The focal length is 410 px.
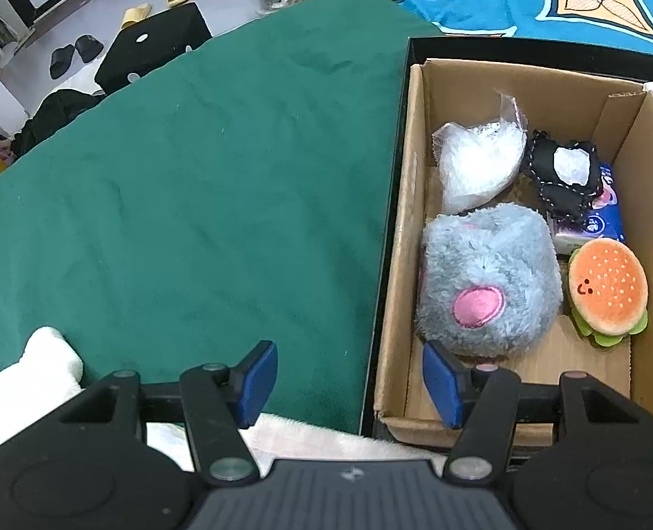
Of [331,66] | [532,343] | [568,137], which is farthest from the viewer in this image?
[331,66]

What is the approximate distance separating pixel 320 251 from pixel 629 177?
215 millimetres

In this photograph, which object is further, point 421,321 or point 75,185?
point 75,185

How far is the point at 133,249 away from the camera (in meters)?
0.327

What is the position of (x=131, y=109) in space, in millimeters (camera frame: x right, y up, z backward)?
(-227, 176, -410)

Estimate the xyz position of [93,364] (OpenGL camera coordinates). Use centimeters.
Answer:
(-19.0, -8.2, -28.7)

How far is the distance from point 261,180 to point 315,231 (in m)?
0.071

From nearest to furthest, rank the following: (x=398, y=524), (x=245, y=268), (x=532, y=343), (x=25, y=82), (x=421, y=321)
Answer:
(x=398, y=524), (x=532, y=343), (x=421, y=321), (x=245, y=268), (x=25, y=82)

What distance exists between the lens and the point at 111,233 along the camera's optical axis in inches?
13.42

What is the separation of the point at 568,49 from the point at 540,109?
151 millimetres

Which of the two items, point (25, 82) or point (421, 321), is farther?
point (25, 82)

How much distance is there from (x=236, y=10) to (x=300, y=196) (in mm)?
1295

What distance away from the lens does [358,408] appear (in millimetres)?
233

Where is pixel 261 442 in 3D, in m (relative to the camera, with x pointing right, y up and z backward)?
(-0.033, -0.087, -0.187)

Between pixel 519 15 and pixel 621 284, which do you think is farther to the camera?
pixel 519 15

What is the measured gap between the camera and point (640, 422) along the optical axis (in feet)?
0.199

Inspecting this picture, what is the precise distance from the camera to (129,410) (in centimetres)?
7.8

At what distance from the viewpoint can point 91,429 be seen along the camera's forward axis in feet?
0.212

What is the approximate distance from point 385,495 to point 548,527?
2.5 centimetres

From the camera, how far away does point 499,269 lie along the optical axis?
0.161 m

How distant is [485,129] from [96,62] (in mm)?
1646

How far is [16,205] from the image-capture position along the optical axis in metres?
0.402

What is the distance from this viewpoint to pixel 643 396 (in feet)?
0.540
